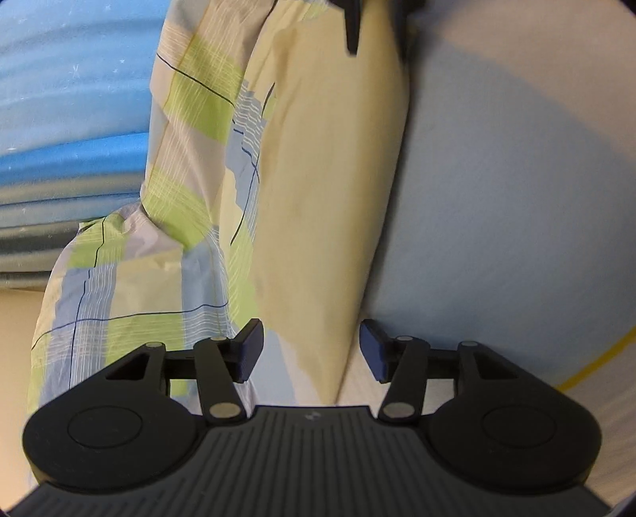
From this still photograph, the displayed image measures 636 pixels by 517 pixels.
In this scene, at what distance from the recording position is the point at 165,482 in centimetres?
3.7

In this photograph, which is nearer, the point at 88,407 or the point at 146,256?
the point at 88,407

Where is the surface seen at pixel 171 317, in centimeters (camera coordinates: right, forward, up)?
(-25.0, 47.8, -11.0)

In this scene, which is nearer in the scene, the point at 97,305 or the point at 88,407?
the point at 88,407

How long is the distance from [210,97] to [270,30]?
0.612 ft

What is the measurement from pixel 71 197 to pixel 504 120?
32.27 inches

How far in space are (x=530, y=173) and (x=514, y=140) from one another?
0.43 inches

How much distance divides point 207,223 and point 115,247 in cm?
24.8

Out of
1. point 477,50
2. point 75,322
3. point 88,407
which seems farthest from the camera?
point 75,322

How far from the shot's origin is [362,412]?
0.193 ft

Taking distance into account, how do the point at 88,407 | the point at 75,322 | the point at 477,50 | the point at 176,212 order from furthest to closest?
the point at 176,212 → the point at 75,322 → the point at 477,50 → the point at 88,407

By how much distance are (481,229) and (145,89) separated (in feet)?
2.206

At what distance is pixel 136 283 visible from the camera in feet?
1.677

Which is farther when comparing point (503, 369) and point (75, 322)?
point (75, 322)

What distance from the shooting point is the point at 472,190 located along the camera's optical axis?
0.254 ft

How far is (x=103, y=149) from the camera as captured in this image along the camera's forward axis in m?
0.549

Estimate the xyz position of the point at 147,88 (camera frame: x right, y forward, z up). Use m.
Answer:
(-0.350, 0.488, 0.355)

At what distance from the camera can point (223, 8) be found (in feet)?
1.026

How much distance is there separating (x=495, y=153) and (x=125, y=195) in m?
0.760

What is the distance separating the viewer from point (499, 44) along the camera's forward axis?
0.207 ft

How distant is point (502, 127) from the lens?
0.220 ft

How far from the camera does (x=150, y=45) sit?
439 mm

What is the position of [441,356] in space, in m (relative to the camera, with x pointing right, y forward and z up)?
(0.040, 0.081, -0.031)
